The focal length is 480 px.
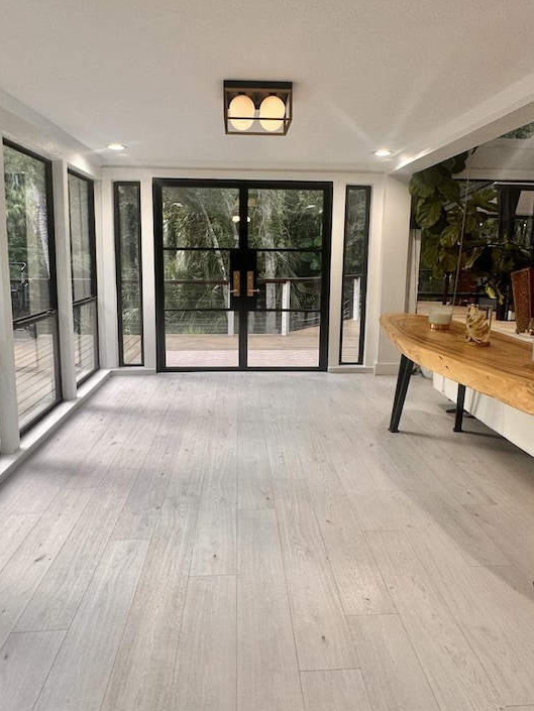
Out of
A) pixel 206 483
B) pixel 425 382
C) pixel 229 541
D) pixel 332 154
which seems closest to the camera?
pixel 229 541

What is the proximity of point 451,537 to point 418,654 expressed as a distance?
2.61 ft

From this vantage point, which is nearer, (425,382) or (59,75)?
(59,75)

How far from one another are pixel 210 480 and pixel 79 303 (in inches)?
98.3

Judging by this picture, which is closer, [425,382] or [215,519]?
[215,519]

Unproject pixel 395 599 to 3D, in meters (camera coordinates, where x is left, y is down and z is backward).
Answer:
(-0.52, 0.99, -1.99)

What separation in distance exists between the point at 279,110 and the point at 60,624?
2.59 metres

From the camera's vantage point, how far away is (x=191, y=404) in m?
4.40

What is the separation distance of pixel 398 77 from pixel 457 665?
2.59 metres

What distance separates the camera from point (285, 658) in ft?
5.62

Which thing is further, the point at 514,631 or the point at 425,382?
the point at 425,382

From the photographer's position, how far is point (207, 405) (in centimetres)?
437

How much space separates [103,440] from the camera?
11.9ft

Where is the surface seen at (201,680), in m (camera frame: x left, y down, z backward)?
(0.21, 1.06, -1.63)

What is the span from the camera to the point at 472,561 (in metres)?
2.22

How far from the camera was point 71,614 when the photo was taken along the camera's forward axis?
1914mm

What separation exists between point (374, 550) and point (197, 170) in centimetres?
413

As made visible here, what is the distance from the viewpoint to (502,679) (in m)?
1.62

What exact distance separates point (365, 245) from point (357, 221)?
29cm

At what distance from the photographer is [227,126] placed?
280cm

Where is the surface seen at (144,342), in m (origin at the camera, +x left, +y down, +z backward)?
(1.36, -0.15, -5.35)

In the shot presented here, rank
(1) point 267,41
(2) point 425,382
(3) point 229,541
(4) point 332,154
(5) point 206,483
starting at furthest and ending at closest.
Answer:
(2) point 425,382, (4) point 332,154, (5) point 206,483, (3) point 229,541, (1) point 267,41

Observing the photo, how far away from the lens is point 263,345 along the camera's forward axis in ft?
18.4
